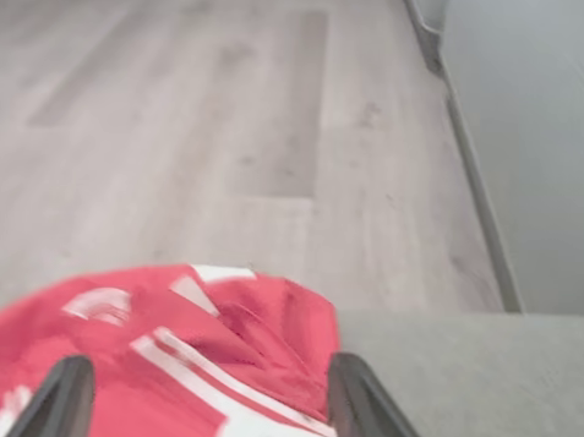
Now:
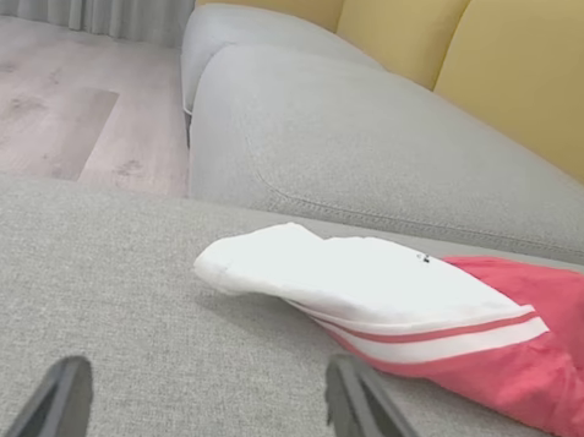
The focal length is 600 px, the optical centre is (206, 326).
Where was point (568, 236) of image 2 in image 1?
out of view
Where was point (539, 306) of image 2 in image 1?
out of view
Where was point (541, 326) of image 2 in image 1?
out of view
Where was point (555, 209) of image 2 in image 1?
out of view
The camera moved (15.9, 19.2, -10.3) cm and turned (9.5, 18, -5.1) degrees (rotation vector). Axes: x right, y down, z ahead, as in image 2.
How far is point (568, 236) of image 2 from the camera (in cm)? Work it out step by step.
Match in image 1: out of view, so can't triangulate
Depth by eye ≈ 67.1 cm
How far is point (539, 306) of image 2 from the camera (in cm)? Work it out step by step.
Match in image 1: out of view, so can't triangulate
Depth by eye ≈ 28.1 cm
